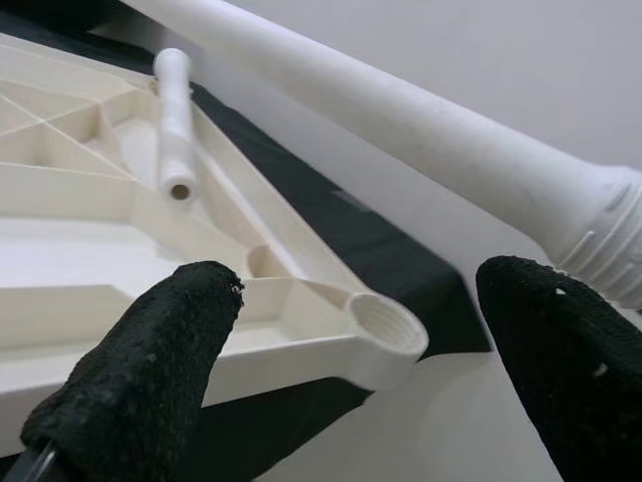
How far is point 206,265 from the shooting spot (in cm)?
9.6

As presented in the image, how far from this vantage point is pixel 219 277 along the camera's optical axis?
9.2 cm

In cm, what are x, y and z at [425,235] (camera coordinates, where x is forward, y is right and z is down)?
(51.8, 13.2, -0.6)

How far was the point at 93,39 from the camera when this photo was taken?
0.752 metres

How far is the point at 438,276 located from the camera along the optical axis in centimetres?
46.2

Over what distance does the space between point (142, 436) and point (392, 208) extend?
0.505 metres

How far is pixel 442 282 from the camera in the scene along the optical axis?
18.04 inches

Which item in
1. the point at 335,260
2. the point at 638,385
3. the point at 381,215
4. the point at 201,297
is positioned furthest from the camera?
the point at 381,215

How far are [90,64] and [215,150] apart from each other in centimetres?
17.9

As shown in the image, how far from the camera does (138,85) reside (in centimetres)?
48.4

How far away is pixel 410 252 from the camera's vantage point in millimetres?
487

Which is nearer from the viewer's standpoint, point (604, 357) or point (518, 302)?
point (604, 357)

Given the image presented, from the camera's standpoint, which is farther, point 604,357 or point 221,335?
point 221,335

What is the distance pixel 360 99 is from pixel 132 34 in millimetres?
799

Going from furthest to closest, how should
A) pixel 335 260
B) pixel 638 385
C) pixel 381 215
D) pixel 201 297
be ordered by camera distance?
pixel 381 215
pixel 335 260
pixel 201 297
pixel 638 385

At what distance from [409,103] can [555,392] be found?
20.3cm

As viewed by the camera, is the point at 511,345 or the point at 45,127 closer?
the point at 511,345

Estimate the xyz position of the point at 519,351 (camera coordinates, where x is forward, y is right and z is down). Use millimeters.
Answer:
(82, 40, 23)

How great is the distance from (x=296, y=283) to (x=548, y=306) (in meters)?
0.199

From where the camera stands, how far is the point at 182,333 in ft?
0.234

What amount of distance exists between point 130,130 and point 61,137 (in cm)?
12.6

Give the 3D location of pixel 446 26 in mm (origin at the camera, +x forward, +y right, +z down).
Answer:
(475, 147, -252)

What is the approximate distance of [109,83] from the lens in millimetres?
458
